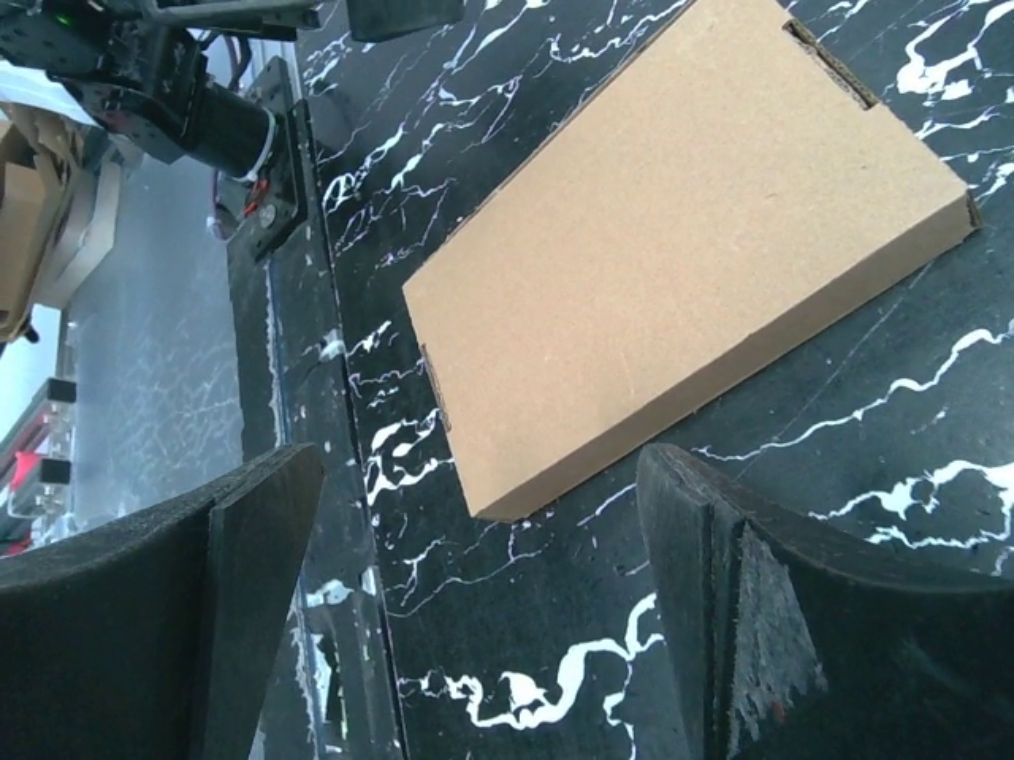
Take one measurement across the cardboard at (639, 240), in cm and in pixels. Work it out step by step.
Actual span ≈ 19.9 cm
Edge pixels: (430, 374), (870, 94)
Span in pixels = √((870 − 430)² + (374 − 94)²) = 522 px
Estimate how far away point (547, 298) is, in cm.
25.7
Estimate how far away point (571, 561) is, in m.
0.26
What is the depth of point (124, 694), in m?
0.07
